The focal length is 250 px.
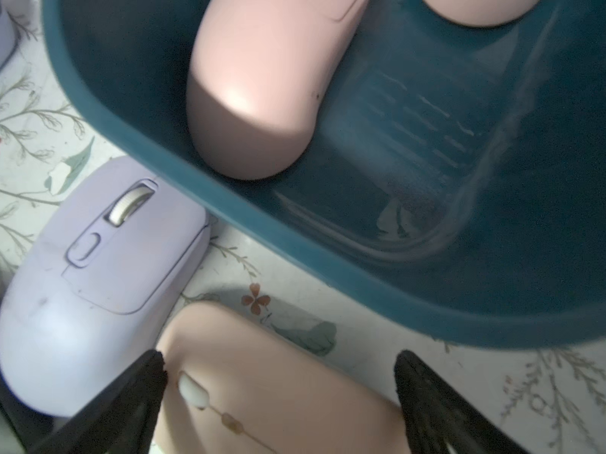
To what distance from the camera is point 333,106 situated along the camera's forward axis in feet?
0.421

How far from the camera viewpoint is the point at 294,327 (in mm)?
115

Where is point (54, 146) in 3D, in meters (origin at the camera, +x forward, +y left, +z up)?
(0.125, 0.136, 0.041)

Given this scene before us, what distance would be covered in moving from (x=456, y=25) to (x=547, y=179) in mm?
85

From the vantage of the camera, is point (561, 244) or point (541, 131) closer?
point (561, 244)

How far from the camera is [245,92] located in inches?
3.67

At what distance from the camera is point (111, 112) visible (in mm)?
58

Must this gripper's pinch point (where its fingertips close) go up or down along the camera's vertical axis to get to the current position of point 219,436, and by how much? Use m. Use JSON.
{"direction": "down", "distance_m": 0.018}

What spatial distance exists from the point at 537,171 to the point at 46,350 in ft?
0.627

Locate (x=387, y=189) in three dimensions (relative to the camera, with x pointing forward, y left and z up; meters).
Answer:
(0.123, -0.039, 0.016)

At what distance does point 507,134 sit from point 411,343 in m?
0.099

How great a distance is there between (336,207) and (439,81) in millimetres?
77

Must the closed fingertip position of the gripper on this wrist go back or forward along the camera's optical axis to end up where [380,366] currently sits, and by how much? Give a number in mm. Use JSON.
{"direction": "forward", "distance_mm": 19}

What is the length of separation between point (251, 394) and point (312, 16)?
129 millimetres

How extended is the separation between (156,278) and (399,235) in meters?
0.104

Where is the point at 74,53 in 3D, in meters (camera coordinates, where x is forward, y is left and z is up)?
(0.060, 0.060, 0.042)

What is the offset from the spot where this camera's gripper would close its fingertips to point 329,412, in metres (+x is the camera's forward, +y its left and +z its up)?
(-0.007, -0.017, -0.010)

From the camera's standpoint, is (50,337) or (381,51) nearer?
(50,337)

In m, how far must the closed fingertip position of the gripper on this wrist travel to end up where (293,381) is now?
0.007

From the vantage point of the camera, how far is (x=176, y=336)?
3.64 inches

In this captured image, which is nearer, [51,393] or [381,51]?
[51,393]

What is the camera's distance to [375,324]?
11.6 centimetres

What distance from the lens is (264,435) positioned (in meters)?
0.086

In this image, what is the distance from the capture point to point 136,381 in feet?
0.241

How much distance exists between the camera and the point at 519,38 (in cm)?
13.1
